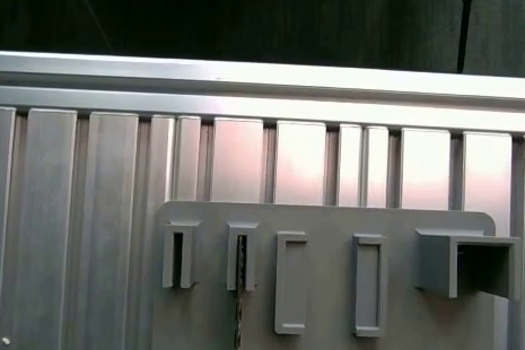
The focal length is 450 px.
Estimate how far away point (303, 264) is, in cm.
26.5
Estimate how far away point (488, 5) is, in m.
1.121
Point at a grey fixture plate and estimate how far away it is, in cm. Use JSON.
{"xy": [342, 296], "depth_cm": 27.1}
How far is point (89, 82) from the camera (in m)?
0.289
